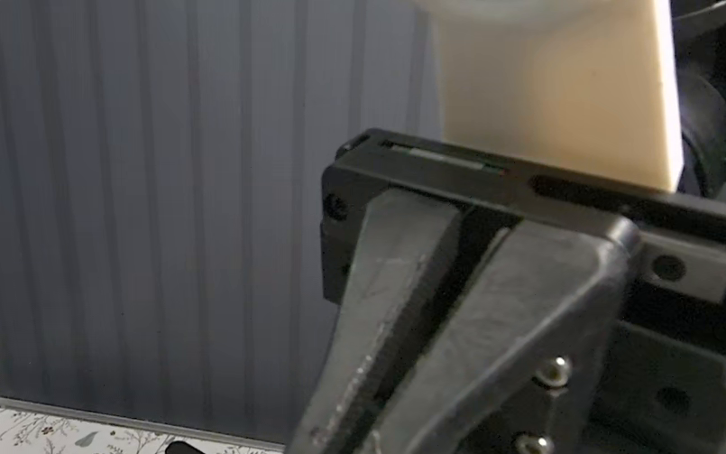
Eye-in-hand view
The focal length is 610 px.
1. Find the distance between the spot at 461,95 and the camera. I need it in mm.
155 mm
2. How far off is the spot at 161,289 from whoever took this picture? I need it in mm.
704 mm
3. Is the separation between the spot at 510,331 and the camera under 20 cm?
Yes
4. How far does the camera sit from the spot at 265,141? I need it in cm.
65.0 cm
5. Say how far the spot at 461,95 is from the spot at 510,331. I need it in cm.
6.1 cm
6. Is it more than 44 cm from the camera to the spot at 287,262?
Yes
